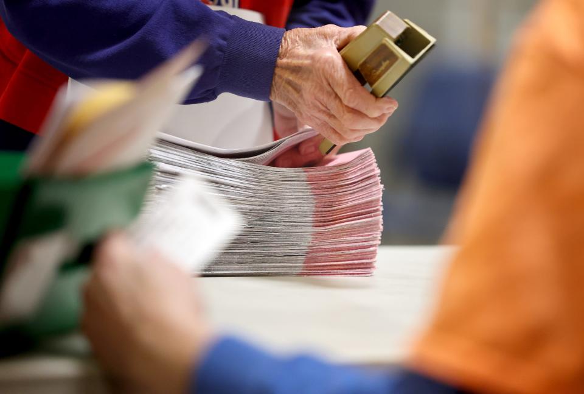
The camera sees the blurred white paper at 188,224 at a depth of 75.5 cm.
The camera sees the stack of paper at 285,206 at a depth of 99.5 cm.
The camera sees the brass colored handheld tool at a depth of 95.1 cm.
The camera sees the spot at pixel 118,142 at a depth of 70.3 cm.
